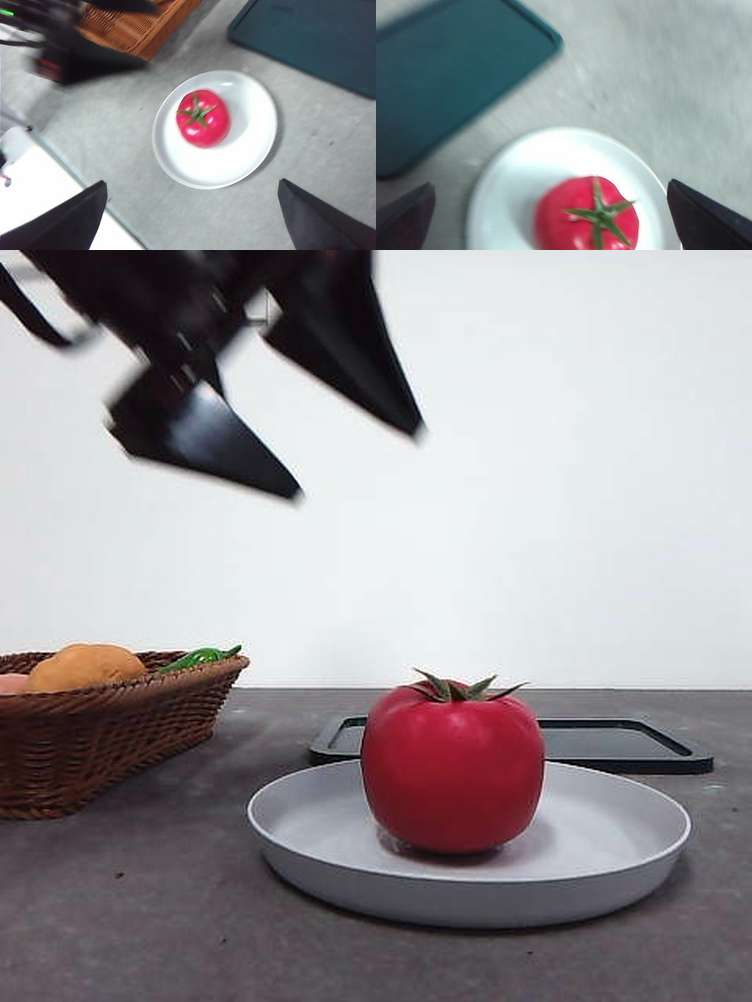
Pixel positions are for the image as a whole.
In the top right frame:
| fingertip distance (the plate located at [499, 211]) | 17 centimetres |
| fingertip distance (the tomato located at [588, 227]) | 13 centimetres |
